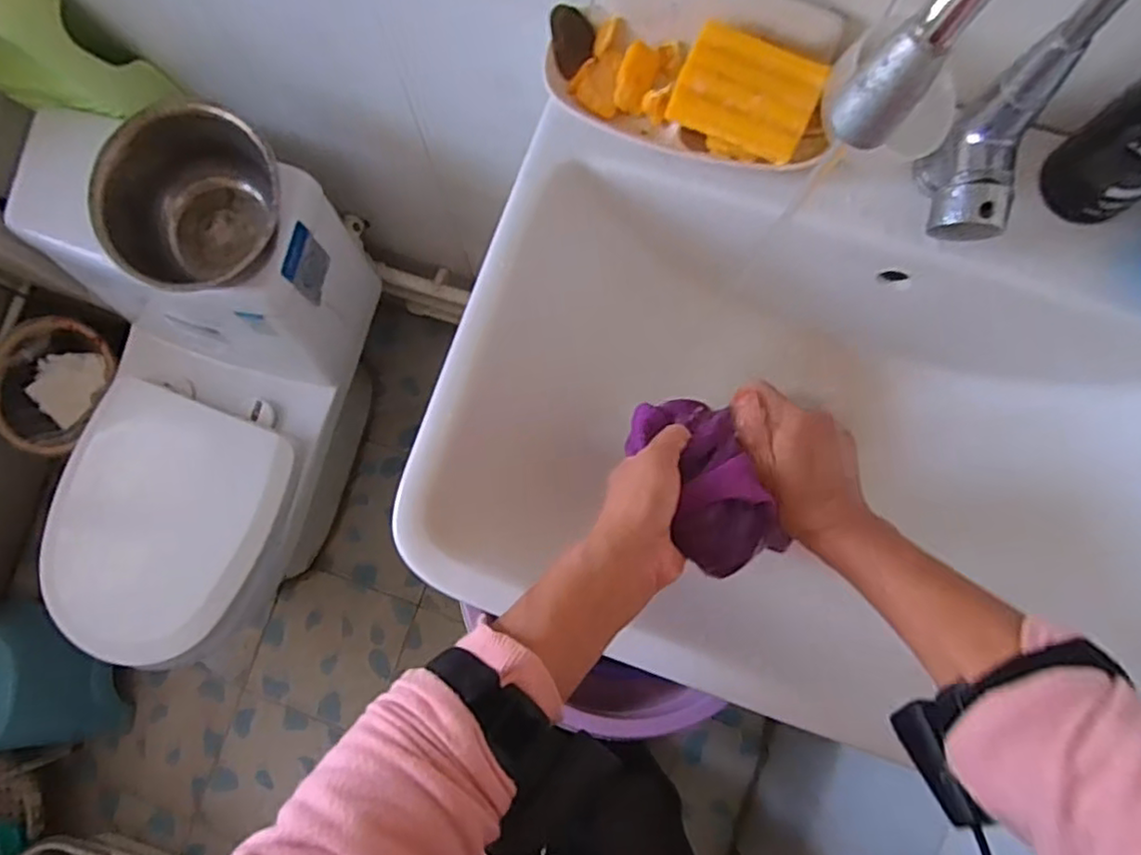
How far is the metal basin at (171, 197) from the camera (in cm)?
73.7
